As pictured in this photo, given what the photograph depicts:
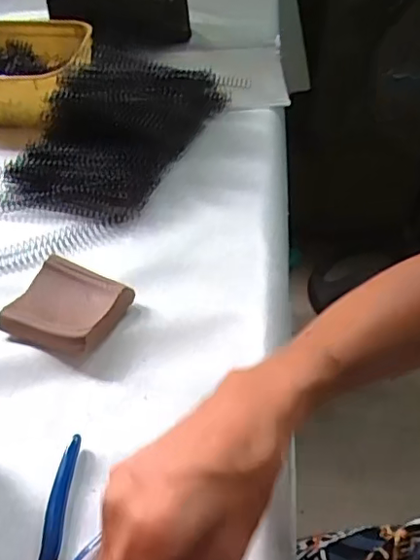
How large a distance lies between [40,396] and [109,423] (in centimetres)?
6.1

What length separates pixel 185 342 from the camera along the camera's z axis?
1.440 ft

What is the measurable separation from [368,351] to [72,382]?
22.3 centimetres

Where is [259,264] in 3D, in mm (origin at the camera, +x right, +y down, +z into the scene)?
(44, -13, 506)

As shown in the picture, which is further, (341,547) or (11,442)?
(341,547)

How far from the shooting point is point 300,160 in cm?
154.8

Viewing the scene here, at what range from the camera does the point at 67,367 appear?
0.416 m

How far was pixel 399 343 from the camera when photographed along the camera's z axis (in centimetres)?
32.4

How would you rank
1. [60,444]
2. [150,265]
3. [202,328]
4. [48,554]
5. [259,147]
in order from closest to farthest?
[48,554], [60,444], [202,328], [150,265], [259,147]

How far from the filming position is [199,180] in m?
0.586

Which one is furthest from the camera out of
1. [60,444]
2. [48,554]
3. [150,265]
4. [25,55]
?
[25,55]

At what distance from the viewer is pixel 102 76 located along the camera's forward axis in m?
0.612

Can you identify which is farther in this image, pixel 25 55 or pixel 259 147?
pixel 25 55

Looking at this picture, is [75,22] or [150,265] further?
[75,22]

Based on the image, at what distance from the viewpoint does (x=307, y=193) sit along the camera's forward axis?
1626mm

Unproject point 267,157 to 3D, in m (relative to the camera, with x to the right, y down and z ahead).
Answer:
(0.063, -0.135, 0.619)

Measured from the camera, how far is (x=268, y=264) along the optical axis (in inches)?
19.97

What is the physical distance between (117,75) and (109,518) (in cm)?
51.6

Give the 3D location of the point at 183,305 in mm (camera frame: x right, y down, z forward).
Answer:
(-24, 23, 465)

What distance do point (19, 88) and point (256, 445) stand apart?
0.551 metres

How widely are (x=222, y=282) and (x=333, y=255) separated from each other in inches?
54.44

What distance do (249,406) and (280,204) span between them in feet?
1.140

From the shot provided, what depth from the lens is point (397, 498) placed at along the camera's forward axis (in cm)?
135.8
